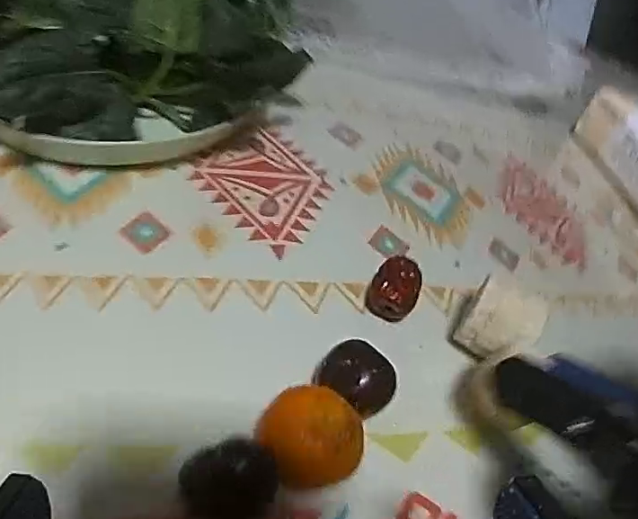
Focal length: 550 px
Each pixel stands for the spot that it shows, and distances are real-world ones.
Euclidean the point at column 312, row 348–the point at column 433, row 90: 27.0 cm
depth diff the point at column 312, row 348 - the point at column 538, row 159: -17.5 cm
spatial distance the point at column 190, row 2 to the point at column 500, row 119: 26.4 cm
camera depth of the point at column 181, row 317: 20.2 cm
